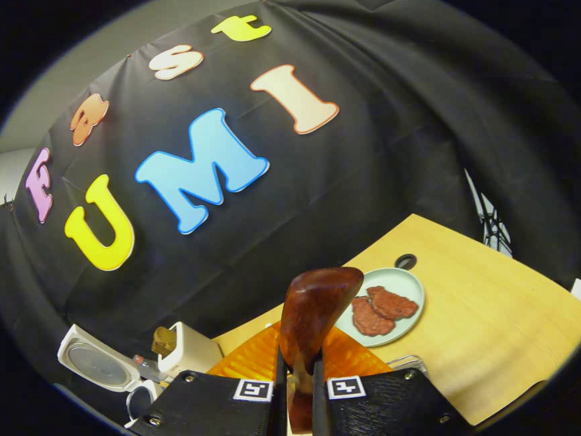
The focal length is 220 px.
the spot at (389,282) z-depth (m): 0.398
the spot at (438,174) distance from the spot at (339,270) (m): 0.702
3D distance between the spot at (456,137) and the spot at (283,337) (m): 0.733
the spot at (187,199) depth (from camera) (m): 0.600
